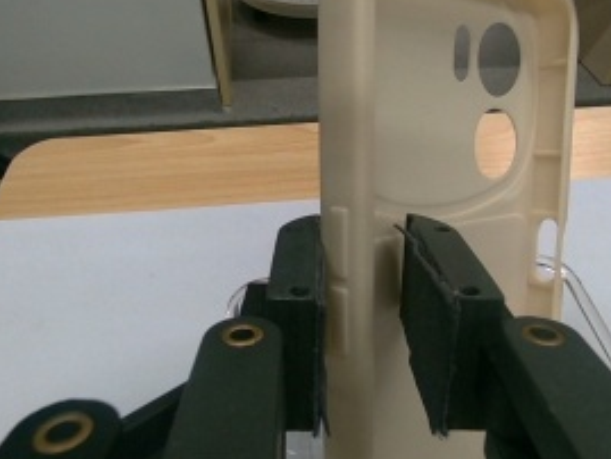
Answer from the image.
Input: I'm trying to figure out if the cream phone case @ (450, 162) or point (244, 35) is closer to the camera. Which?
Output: cream phone case @ (450, 162)
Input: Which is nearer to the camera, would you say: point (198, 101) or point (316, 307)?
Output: point (316, 307)
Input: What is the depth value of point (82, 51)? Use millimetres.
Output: 1239
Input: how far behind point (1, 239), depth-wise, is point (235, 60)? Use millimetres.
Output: 1340
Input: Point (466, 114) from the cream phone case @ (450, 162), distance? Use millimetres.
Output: 17
